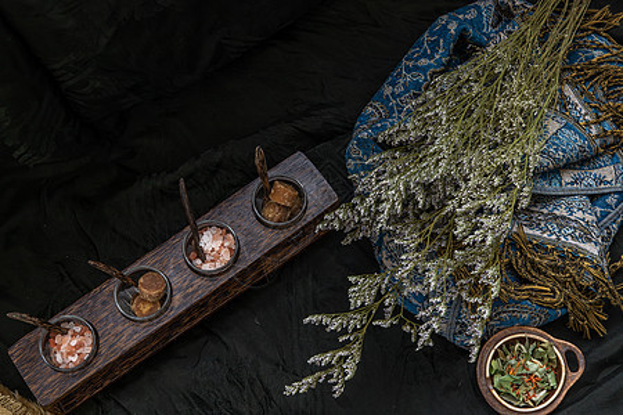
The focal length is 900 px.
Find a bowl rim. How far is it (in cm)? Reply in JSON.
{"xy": [86, 360], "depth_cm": 92.8}
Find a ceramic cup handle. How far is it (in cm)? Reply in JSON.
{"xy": [579, 357], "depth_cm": 93.5}
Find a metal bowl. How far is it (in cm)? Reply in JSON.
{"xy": [132, 291], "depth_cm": 95.8}
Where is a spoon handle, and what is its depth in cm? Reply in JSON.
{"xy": [191, 222], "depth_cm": 90.5}
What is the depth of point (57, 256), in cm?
103.3
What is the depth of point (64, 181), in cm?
101.4
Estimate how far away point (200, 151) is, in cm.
107.9
